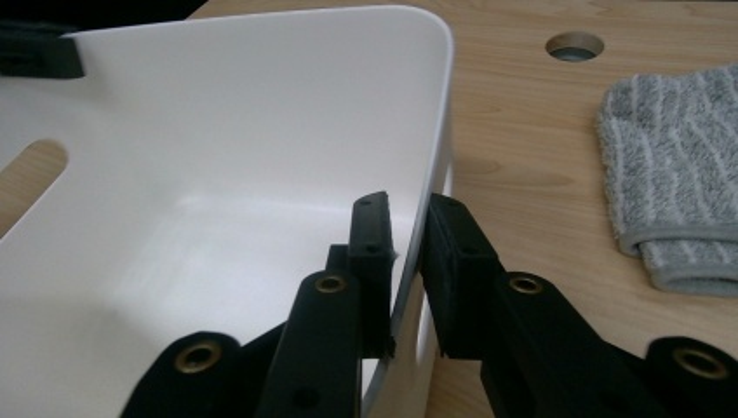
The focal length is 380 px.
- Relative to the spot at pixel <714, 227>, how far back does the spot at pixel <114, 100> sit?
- 54 mm.
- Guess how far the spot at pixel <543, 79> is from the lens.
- 336 mm.
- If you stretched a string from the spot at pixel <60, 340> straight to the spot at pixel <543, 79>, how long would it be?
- 420 mm.
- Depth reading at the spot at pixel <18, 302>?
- 238 mm.
